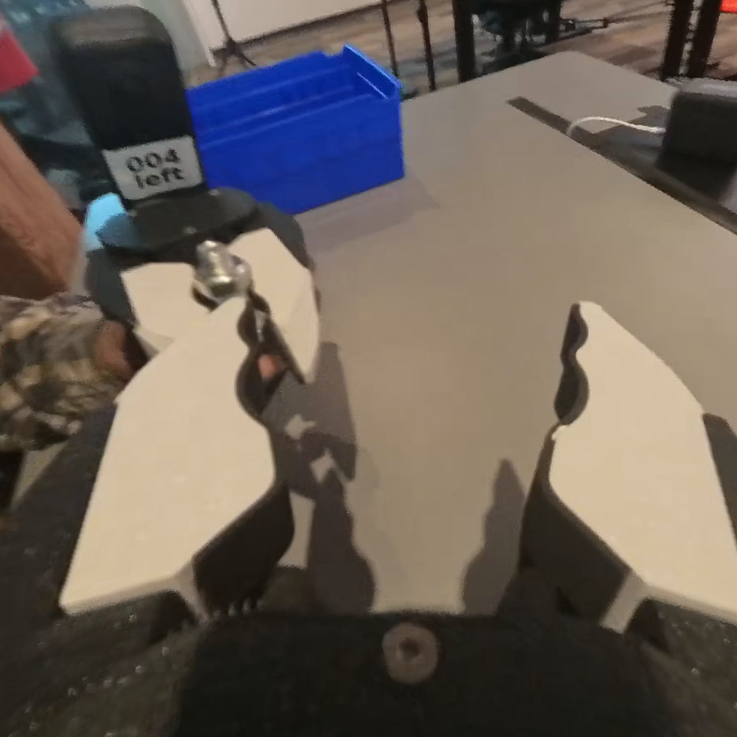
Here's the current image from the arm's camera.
Would you say pixel 43,83 lies more than 5000 millimeters from where the camera is? -> no
In terms of distance from the camera, by what margin does pixel 471,99 exceed pixel 548,236? -> about 235 millimeters
How far off is pixel 628,324 from whoever took this picture? -> about 317 millimeters
Measure how far pixel 320,533 and pixel 43,83 are from each other. -> about 2730 millimeters
Work out which of pixel 190,76 and pixel 320,533 is closer to the camera. -> pixel 320,533
What's the z-distance of pixel 669,294 from the camera? -> about 325 millimeters
